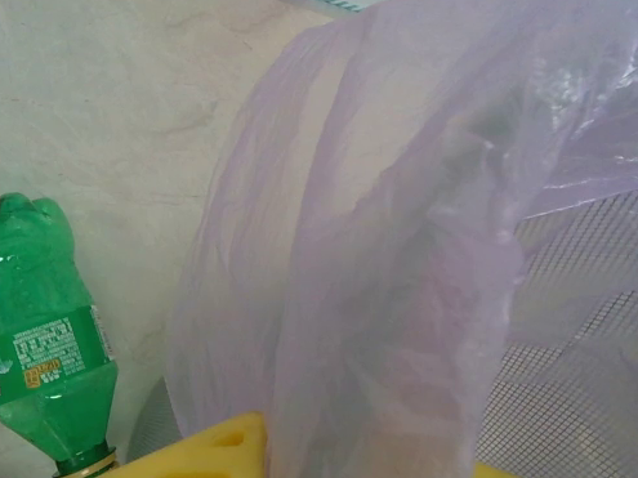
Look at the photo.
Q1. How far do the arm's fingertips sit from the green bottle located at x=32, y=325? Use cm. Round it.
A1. 20

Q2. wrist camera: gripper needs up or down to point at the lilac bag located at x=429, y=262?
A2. up

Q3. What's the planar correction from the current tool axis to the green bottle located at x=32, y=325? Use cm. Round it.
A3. left by 13; down by 7

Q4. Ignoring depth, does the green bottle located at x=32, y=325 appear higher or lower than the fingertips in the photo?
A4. higher

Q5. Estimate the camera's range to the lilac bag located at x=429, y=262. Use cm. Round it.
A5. 7

